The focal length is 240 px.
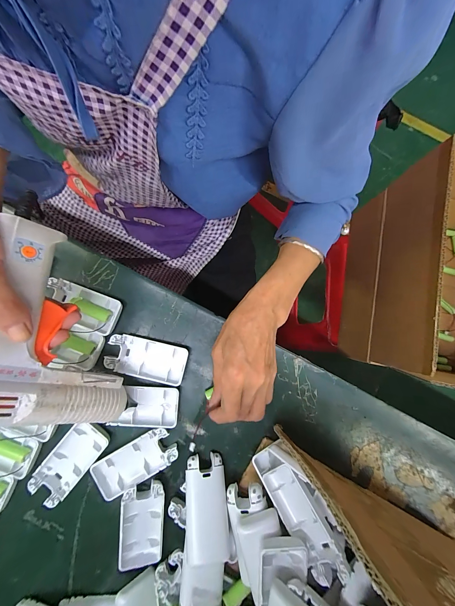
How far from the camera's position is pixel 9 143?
23.5 centimetres

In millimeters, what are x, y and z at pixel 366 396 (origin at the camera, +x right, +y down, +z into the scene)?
(173, 117, 306)

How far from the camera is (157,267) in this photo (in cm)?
53.3

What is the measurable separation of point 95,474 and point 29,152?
1.180 feet

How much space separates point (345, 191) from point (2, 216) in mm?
329

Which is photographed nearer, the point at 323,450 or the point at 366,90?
the point at 366,90

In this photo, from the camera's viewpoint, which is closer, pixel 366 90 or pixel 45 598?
pixel 366 90

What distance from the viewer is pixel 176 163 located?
0.23 m

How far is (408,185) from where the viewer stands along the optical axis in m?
0.42

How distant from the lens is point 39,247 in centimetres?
20.9

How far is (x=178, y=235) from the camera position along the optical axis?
1.607 feet

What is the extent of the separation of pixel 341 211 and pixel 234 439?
12.10 inches

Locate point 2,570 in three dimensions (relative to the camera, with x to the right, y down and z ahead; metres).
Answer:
(-0.257, 0.305, 0.278)

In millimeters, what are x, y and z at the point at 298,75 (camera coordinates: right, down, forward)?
(43, -138, 148)

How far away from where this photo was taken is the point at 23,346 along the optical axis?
198 millimetres

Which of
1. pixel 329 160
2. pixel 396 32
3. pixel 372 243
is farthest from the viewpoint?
pixel 372 243

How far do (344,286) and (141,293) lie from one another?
47.4 cm

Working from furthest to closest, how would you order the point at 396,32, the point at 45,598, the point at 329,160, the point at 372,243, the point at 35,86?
the point at 372,243 → the point at 45,598 → the point at 329,160 → the point at 35,86 → the point at 396,32

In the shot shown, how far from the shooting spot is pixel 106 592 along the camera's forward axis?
0.28 metres

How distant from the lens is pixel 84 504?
0.940 feet

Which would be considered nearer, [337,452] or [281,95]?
[281,95]

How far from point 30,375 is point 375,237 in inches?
22.34

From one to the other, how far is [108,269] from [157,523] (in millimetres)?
307
